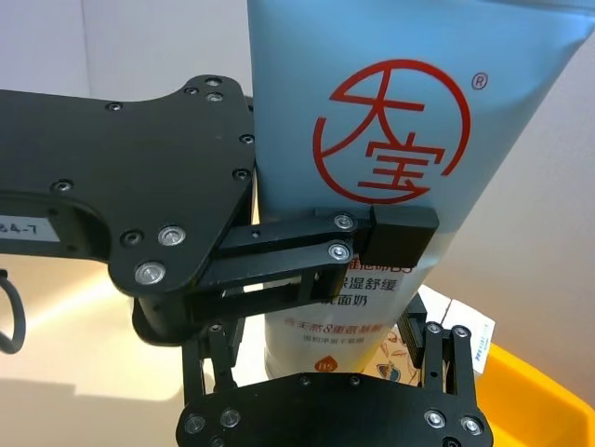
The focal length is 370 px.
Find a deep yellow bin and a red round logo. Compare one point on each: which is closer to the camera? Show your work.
Deep yellow bin: at (530, 410), depth ≈ 30.6 cm
Red round logo: at (402, 160), depth ≈ 9.6 cm
Comparison: 9.6 < 30.6
Answer: red round logo
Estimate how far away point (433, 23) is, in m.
0.073
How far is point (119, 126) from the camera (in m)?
0.099
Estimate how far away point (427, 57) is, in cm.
7.8
